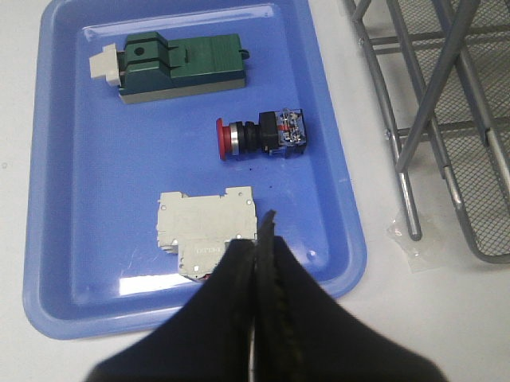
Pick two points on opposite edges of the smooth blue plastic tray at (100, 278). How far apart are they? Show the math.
Real size ≈ 26.4 cm
Opposite edges: (31, 169), (346, 169)
Size in pixels = 346 − 31 = 315 px
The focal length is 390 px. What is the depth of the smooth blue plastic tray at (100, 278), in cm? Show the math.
Distance from the camera = focal length × real size / size in pixels = 390 × 26.4 / 315 = 32.7 cm
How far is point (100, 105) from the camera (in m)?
0.382
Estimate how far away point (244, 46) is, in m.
0.403
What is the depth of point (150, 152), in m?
0.364
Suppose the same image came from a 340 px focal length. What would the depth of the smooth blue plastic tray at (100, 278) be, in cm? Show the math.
Distance from the camera = focal length × real size / size in pixels = 340 × 26.4 / 315 = 28.5 cm
